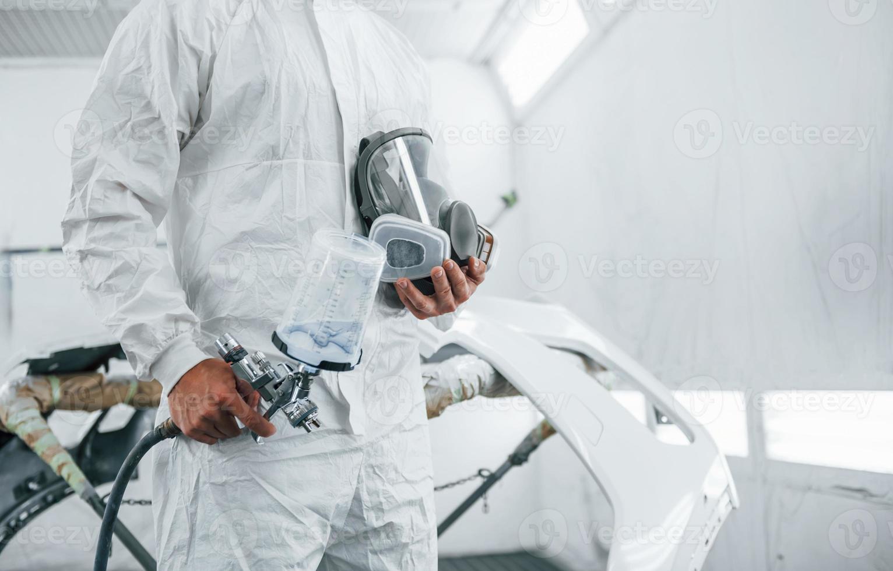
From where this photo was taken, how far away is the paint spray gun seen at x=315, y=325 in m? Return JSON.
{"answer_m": 0.745}
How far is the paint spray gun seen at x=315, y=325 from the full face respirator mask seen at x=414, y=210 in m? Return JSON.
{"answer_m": 0.244}
